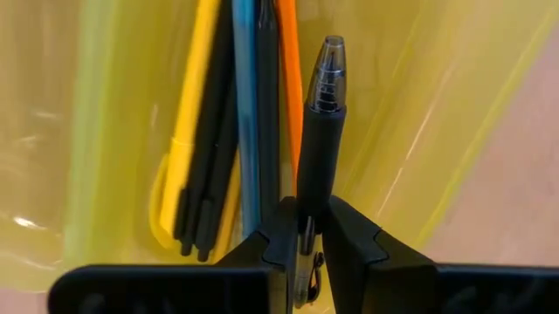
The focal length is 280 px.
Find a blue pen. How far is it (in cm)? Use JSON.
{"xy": [243, 20], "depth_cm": 11.3}
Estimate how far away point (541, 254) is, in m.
0.162
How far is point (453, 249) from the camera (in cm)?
16.4
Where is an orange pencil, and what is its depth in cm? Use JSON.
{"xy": [288, 52], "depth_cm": 11.7}
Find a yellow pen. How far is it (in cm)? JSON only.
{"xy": [210, 17], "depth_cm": 11.9}
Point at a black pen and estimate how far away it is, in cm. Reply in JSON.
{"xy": [325, 105], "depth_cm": 7.8}
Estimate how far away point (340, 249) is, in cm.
7.9
